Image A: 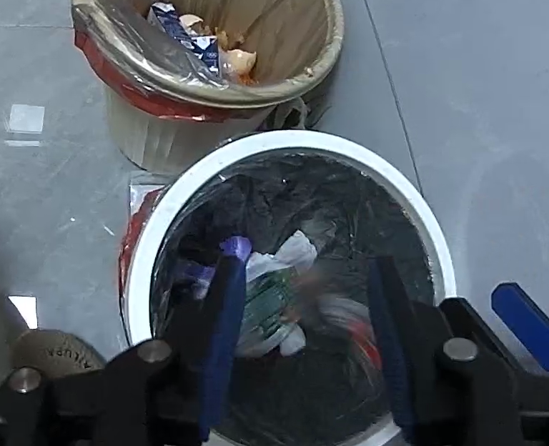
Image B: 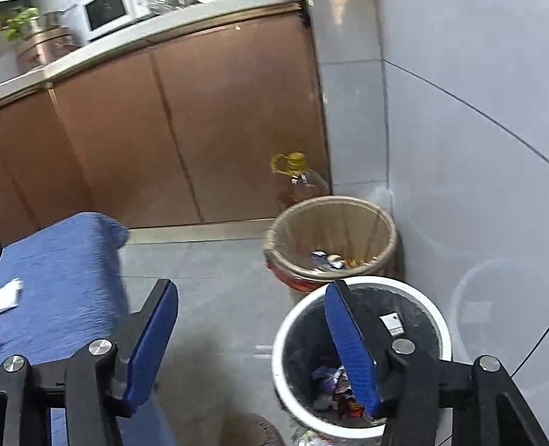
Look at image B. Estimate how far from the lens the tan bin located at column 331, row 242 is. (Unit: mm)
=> 817
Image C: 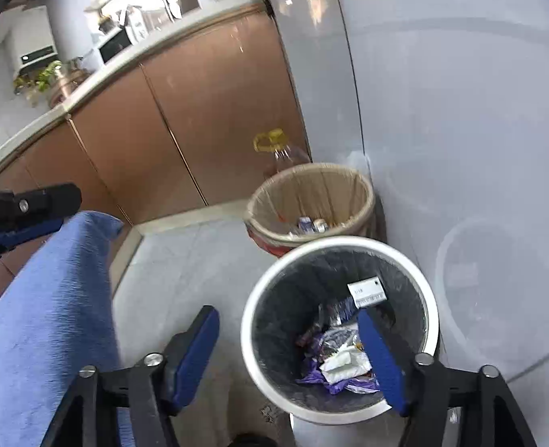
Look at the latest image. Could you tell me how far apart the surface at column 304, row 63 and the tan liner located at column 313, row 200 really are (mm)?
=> 369
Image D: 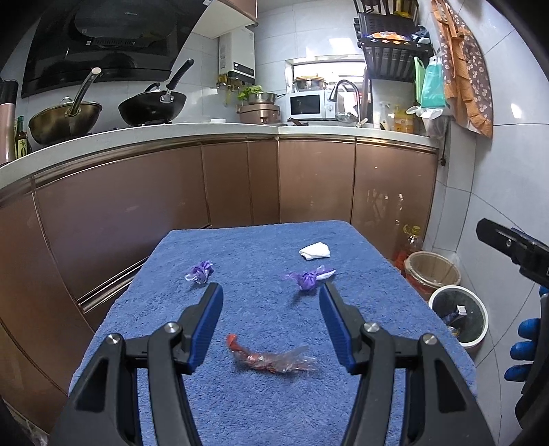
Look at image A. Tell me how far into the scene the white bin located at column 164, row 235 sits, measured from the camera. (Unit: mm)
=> 266
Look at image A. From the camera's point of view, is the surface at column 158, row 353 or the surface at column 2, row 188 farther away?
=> surface at column 2, row 188
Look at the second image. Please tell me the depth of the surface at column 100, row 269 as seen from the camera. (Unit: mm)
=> 369
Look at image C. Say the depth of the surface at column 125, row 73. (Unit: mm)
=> 623
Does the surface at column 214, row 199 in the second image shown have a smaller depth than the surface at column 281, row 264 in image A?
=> nope
